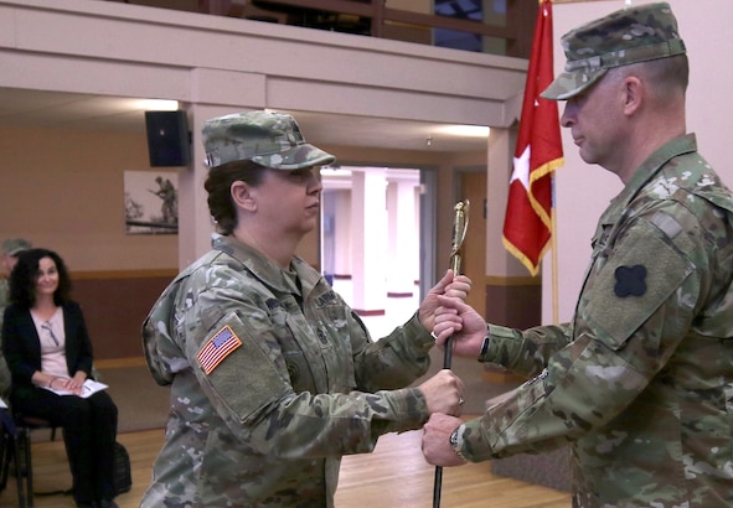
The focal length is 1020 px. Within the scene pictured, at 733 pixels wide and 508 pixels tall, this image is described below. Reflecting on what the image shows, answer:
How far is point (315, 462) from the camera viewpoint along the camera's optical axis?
82.5 inches

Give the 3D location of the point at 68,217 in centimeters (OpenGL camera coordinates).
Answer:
(-298, 36, -1043)

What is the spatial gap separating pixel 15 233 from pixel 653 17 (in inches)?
359

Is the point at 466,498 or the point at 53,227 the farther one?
the point at 53,227

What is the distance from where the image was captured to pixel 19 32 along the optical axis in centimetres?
675

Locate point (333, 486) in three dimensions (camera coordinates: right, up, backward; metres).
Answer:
(-0.07, -0.49, -2.12)

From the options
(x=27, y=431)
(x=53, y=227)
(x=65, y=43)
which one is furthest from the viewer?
(x=53, y=227)

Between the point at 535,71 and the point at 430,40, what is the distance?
5.70 meters

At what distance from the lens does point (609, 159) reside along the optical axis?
78.8 inches

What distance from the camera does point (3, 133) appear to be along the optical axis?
10.0 meters

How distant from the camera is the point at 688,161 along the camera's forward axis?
1877 mm

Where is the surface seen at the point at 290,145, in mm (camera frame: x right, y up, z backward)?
(-154, 220, -2128)

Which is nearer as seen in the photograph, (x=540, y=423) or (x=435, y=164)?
(x=540, y=423)

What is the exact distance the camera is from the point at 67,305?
569 centimetres

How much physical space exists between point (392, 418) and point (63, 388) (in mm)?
3844

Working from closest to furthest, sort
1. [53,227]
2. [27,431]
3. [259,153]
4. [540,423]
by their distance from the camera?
[540,423], [259,153], [27,431], [53,227]

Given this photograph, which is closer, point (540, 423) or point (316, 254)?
point (540, 423)

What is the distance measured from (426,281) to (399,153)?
1.79 m

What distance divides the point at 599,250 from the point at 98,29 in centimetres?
579

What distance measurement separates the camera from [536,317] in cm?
1006

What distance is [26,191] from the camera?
10163mm

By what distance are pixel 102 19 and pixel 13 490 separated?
10.5ft

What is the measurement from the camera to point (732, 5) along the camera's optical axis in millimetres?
7251
